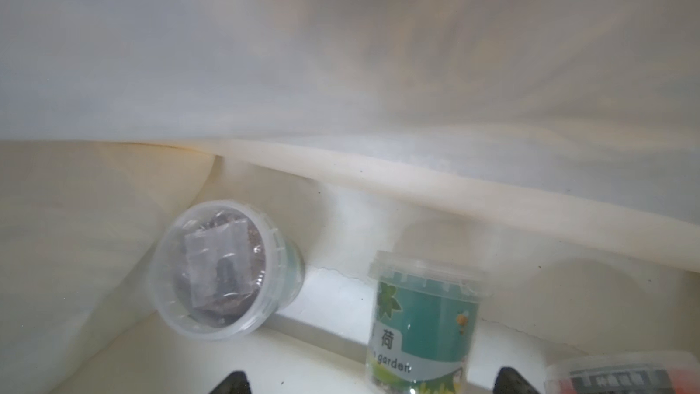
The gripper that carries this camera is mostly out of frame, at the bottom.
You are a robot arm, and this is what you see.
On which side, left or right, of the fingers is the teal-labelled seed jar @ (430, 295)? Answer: Right
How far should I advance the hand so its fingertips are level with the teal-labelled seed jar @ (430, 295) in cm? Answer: ~5.8 cm
